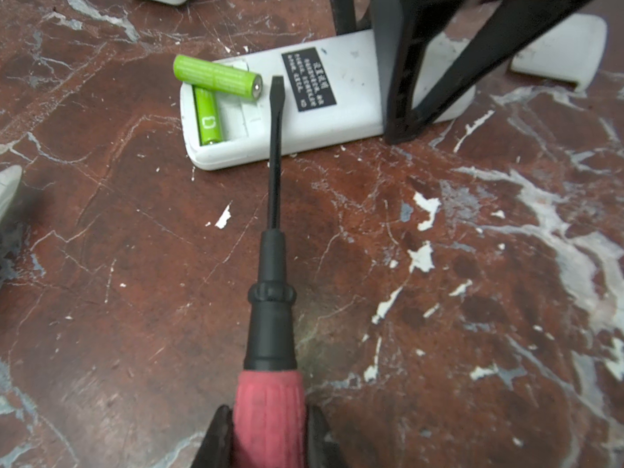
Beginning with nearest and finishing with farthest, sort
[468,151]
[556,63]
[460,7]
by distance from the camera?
1. [460,7]
2. [468,151]
3. [556,63]

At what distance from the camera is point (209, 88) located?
0.443 feet

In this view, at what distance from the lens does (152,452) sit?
0.292ft

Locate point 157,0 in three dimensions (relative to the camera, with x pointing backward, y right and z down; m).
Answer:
(-0.191, -0.102, -0.144)

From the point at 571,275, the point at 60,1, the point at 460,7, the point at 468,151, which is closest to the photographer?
the point at 460,7

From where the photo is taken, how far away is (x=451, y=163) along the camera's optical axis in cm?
14.8

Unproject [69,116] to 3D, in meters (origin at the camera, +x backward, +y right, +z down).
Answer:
(-0.152, -0.136, -0.062)

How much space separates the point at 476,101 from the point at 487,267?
0.276 feet

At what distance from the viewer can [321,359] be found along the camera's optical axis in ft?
0.350

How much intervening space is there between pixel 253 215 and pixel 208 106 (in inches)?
2.00

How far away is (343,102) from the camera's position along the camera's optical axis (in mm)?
139

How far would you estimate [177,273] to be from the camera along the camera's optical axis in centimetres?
11.6

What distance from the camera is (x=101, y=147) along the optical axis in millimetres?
143

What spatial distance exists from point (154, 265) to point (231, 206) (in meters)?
0.041

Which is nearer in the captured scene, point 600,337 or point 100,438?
point 100,438

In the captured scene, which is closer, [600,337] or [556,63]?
[600,337]

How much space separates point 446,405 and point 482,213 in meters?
0.074

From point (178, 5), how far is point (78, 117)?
103 mm

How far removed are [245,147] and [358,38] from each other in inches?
3.03

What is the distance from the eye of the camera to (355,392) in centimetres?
10.3

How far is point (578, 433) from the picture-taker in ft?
0.342

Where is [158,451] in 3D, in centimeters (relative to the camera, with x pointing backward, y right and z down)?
(-8.9, -5.1, 6.8)

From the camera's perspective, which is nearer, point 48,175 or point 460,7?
point 460,7
